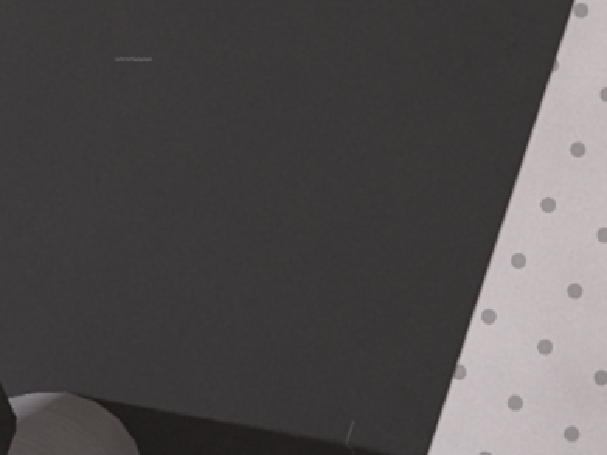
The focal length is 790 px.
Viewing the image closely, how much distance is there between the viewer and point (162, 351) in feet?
0.66

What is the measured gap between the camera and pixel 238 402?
0.20m

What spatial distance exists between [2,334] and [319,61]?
0.342 feet

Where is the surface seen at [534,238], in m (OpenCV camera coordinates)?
(0.057, 0.003, 0.191)

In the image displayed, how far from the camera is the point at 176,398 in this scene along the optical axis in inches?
7.90

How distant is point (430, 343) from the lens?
19.4cm

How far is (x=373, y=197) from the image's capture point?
194 mm

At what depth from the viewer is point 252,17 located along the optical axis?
0.20 meters

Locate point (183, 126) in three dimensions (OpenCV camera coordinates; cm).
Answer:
(-3.0, -2.5, 19.8)

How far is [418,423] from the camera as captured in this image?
0.20m

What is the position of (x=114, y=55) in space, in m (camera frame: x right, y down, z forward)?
(-0.047, -0.043, 0.199)

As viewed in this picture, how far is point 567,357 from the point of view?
192mm

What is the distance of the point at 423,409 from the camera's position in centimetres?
19.5
